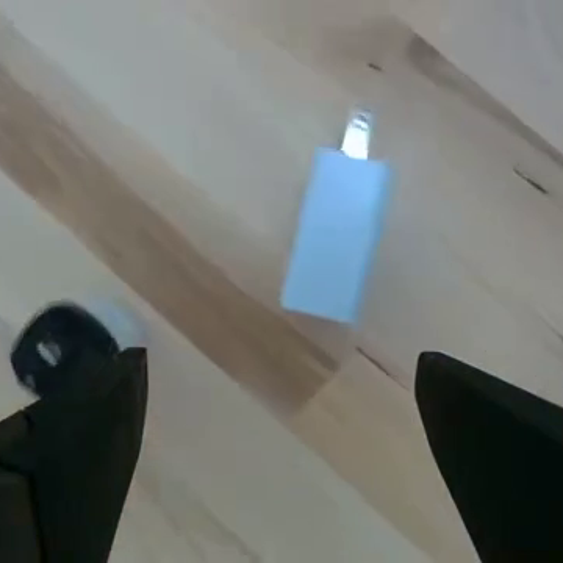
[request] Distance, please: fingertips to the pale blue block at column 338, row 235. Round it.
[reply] The fingertips are 5cm from the pale blue block at column 338, row 235.
